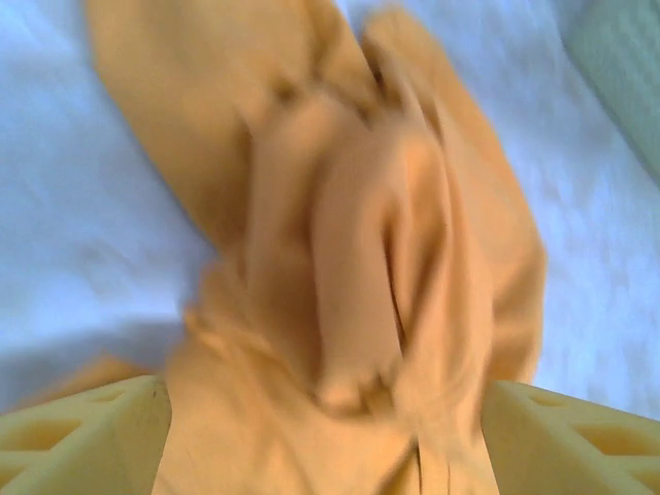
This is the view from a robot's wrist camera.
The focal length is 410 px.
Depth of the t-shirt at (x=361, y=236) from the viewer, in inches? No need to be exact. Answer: Its depth is about 6 inches.
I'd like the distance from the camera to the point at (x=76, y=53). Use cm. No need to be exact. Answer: Roughly 21 centimeters from the viewpoint.
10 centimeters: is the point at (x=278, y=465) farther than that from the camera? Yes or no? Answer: Yes
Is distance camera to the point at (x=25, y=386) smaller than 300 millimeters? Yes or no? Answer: Yes
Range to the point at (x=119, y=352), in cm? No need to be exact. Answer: Close to 19 centimeters.
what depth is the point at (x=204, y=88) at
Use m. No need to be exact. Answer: I'd say 0.21 meters.
